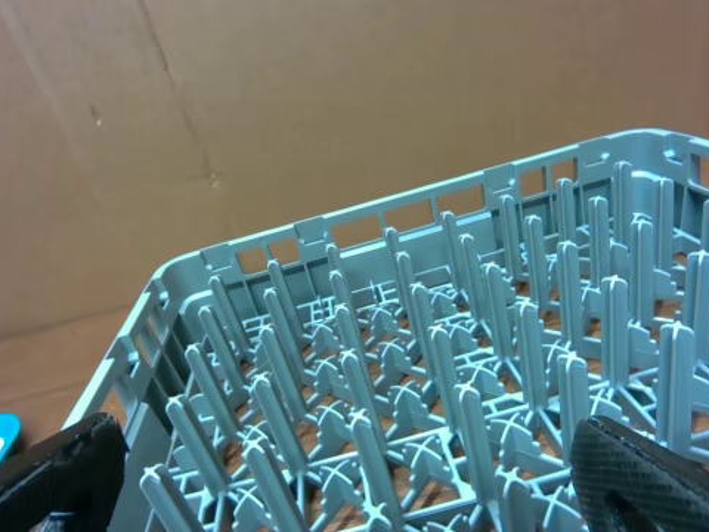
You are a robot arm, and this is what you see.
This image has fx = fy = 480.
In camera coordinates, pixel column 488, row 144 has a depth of 58.0 cm.
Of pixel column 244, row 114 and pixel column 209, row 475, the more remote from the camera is pixel column 244, row 114.
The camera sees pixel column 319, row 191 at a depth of 59.5 cm.
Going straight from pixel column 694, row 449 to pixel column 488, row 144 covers 40.7 cm.
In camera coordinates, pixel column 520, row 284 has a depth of 45.7 cm.
